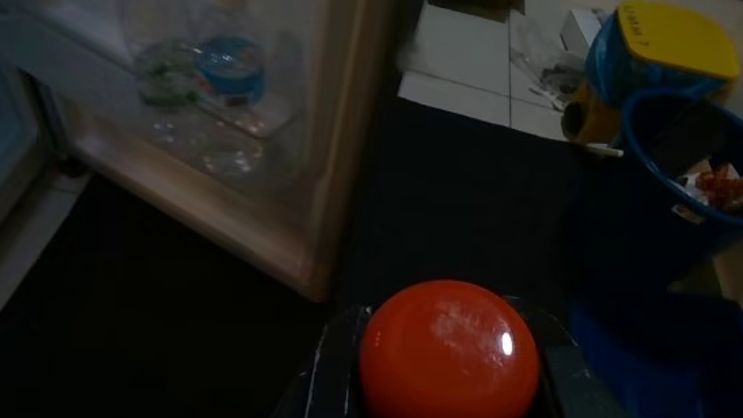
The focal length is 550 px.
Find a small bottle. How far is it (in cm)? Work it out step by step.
Position in the image: (156, 26)
Opposite edges: (121, 19), (185, 5)
Apparent span = sqrt((185 - 121)**2 + (19 - 5)**2) = 66 px
Physical span ~ 5.0 cm
Depth = focal length * physical span / apparent span = 550 * 5.0 / 66 = 41.7 cm
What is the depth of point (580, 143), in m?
1.105
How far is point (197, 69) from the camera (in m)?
0.431
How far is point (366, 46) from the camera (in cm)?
39.7
